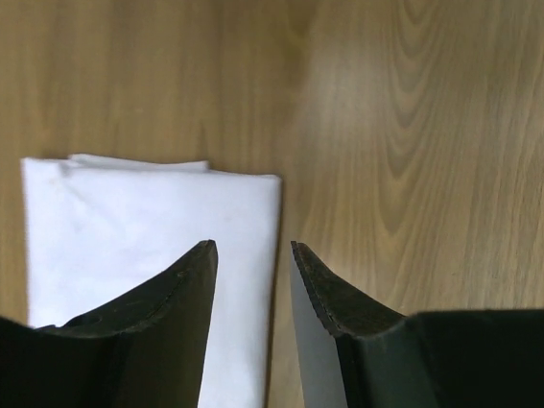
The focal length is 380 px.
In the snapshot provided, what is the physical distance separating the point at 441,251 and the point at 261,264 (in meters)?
0.113

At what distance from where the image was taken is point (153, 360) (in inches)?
2.69

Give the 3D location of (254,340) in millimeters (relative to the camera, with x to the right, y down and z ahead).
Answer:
(-12, 92, 252)

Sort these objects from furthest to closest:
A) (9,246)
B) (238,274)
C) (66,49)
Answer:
1. (9,246)
2. (66,49)
3. (238,274)

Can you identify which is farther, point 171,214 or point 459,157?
point 171,214

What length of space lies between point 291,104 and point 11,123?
0.809ft

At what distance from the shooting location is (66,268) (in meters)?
0.289

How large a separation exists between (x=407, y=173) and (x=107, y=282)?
0.226 meters

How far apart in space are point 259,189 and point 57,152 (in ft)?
0.600

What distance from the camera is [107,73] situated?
287mm

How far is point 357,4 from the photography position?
23.2 centimetres

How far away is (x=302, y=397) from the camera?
10.21 inches

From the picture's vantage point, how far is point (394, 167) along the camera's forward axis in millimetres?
232

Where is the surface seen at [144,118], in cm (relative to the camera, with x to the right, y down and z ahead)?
(-9.6, -6.4, 28.0)

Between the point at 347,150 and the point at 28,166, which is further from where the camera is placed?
the point at 28,166

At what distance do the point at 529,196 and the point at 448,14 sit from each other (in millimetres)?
114

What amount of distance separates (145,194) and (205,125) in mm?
65

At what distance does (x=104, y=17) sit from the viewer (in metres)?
0.284

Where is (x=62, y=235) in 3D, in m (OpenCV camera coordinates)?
(-0.161, 0.024, 0.285)

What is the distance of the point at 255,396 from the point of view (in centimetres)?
25.6

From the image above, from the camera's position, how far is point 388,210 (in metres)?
0.235

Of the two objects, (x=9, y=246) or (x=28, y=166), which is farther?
(x=9, y=246)

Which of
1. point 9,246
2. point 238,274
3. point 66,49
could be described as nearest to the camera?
point 238,274
